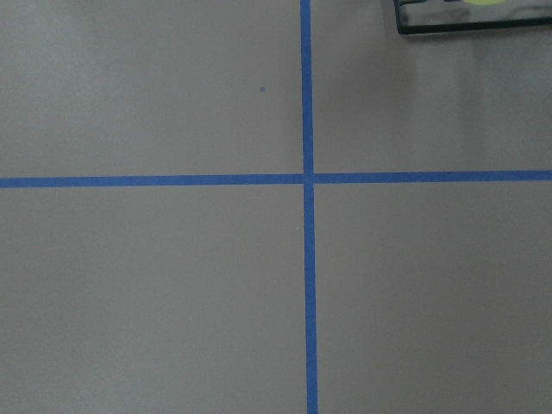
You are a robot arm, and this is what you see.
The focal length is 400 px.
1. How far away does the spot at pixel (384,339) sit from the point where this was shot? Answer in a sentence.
It's roughly 15 inches from the lens.
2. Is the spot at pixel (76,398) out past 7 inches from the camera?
Yes
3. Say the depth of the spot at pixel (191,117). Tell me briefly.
16 inches.
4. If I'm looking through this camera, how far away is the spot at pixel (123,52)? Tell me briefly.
Estimated at 16 inches.
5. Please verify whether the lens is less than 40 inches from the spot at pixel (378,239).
Yes
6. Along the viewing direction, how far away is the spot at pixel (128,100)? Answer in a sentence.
Its depth is about 16 inches.
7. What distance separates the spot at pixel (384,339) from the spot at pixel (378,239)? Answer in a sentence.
It comes to 4 inches.
